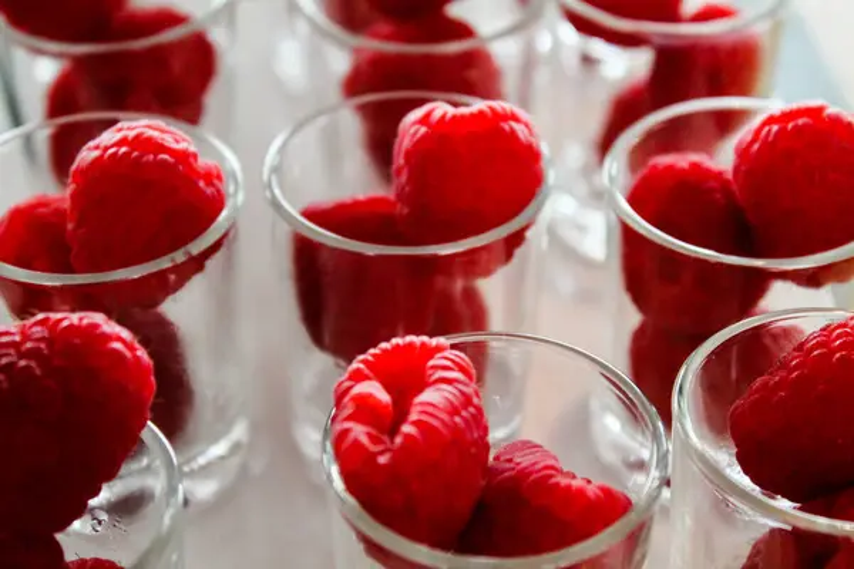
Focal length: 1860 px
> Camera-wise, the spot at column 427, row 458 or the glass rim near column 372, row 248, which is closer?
the spot at column 427, row 458
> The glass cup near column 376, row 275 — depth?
0.285m
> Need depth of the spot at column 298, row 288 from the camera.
0.297m
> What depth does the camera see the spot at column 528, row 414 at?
0.289m
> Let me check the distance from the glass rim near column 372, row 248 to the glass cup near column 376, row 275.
0.005m
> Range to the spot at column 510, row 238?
0.286m
